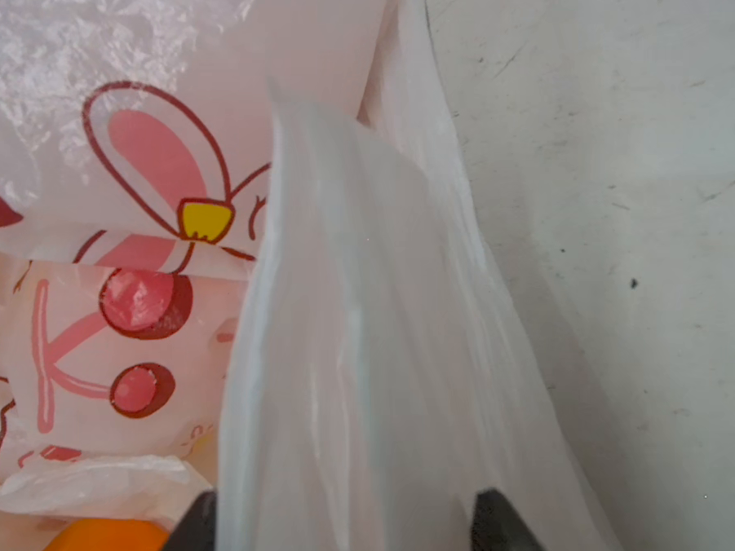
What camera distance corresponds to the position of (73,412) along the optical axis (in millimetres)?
165

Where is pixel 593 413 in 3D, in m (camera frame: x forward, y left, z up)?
(0.145, -0.057, -0.032)

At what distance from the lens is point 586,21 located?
0.139 m

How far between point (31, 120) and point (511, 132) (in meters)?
0.121

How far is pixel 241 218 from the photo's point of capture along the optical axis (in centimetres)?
13.7

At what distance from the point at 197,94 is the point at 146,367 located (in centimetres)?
7.9

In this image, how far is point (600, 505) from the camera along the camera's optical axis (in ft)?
0.475

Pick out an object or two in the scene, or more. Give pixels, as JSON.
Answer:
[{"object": "handle", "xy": [340, 288]}]

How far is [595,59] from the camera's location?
138 mm

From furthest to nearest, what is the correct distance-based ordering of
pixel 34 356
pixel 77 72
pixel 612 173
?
pixel 34 356
pixel 612 173
pixel 77 72

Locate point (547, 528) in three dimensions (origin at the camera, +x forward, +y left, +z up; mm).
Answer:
(128, -39, -51)

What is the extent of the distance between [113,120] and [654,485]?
0.150 m

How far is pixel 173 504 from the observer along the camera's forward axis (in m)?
0.189

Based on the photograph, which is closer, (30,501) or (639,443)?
(639,443)

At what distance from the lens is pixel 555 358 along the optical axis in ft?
0.490

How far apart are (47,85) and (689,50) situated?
0.147 m

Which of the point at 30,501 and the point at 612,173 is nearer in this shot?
the point at 612,173

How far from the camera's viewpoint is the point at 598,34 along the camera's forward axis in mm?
138
